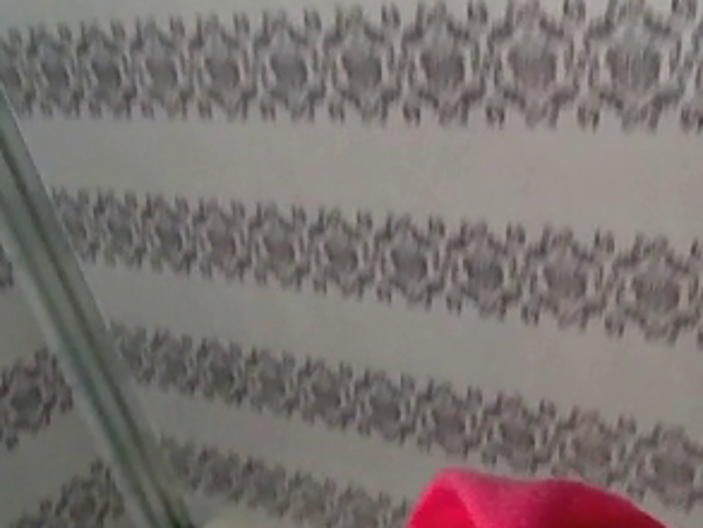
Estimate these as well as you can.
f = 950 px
The spot at [73, 378] is at a depth of 0.94 m.
distance from the spot at [315, 66] to the spot at [255, 469] is roughly 0.43 m
The spot at [209, 130] lies at roughly 0.71 m from the camera.
